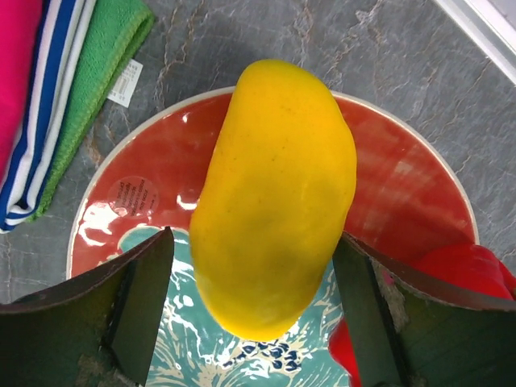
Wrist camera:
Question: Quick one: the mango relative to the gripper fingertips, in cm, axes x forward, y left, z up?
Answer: -3.5, -0.8, 2.4

